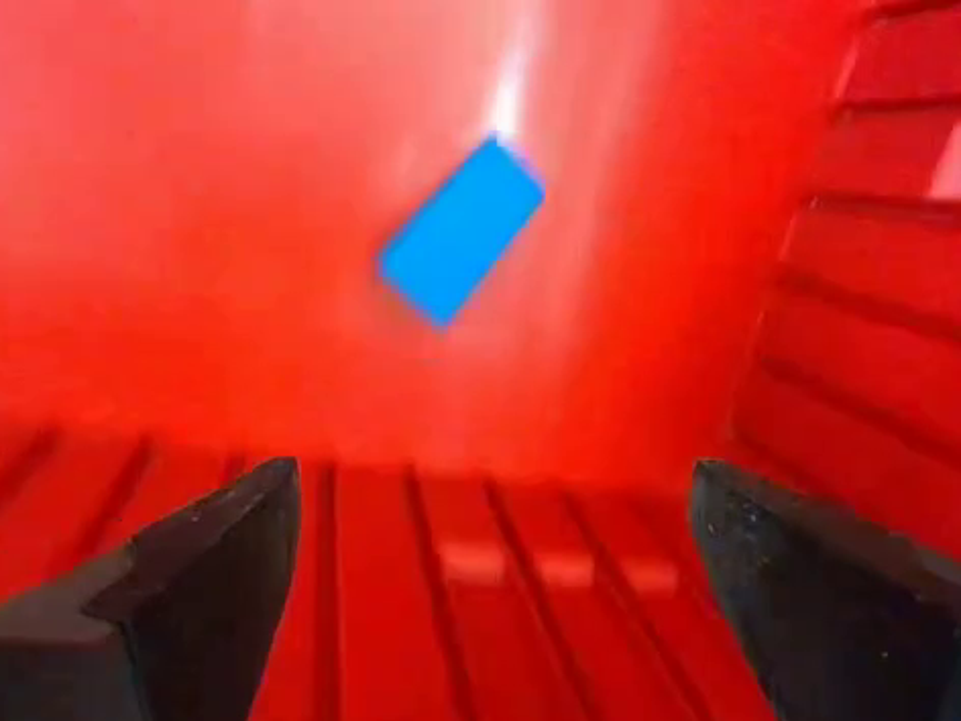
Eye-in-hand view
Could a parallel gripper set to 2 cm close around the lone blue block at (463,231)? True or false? False
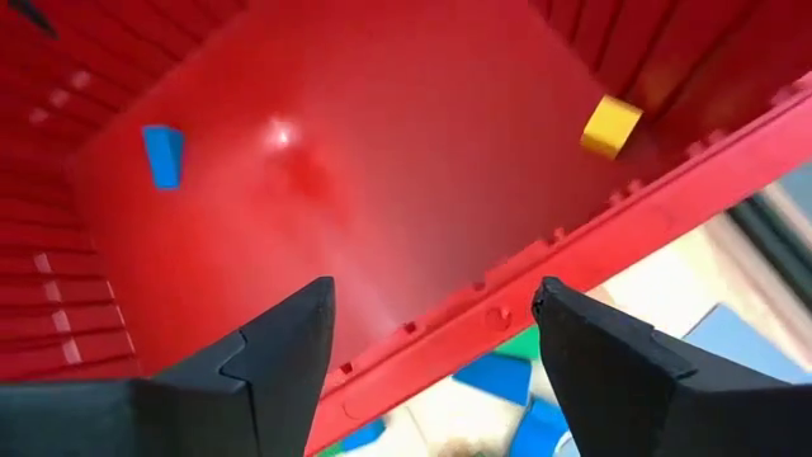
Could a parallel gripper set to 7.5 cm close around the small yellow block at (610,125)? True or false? True
